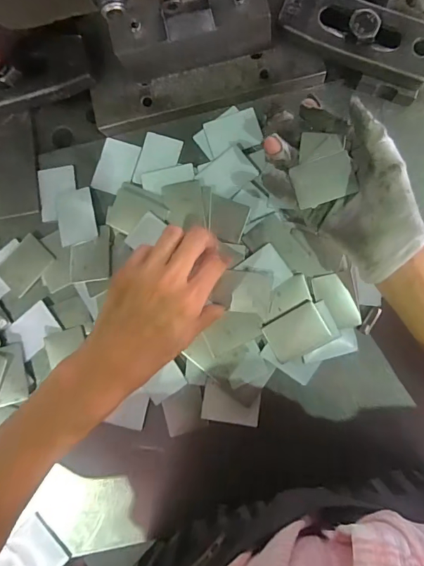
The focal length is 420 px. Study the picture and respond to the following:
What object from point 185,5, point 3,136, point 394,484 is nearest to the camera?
point 185,5

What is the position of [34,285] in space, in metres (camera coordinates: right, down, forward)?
(-0.156, -0.002, 0.394)

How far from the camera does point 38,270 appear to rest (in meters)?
0.392

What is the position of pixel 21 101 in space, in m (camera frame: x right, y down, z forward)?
(-0.160, -0.156, 0.352)

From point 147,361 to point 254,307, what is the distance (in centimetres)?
10.6

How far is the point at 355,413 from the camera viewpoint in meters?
0.357

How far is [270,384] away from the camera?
1.195 ft

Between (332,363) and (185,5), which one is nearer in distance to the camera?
(185,5)

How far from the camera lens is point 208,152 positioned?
0.362 m

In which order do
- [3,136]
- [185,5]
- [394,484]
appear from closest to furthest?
[185,5] < [394,484] < [3,136]

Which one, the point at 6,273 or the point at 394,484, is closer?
the point at 394,484

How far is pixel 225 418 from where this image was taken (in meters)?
0.370

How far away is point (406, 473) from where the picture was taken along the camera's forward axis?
0.339 m

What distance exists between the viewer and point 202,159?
364 mm

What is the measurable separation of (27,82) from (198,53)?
14.5cm

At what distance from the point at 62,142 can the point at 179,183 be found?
0.123m

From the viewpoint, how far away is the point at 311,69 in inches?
12.87

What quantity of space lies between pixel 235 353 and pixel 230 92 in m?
0.223

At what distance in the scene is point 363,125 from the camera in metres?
0.282

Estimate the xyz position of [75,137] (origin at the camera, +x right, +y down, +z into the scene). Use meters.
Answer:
(-0.126, -0.139, 0.390)

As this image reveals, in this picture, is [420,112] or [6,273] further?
[6,273]

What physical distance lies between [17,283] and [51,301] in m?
0.037
